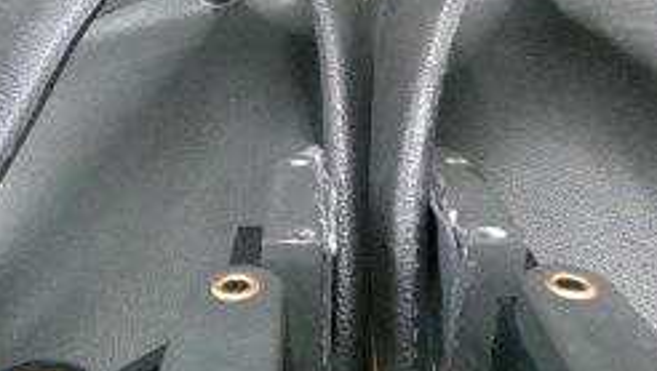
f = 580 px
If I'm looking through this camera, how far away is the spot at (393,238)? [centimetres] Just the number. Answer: 8.7
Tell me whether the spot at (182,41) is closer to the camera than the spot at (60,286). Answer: nope
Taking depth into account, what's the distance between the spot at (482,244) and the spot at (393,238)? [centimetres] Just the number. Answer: 1.7
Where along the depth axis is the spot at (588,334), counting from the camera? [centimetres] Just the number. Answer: 6.3
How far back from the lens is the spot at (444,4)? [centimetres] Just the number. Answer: 9.2
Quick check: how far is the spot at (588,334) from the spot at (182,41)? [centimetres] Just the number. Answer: 14.1
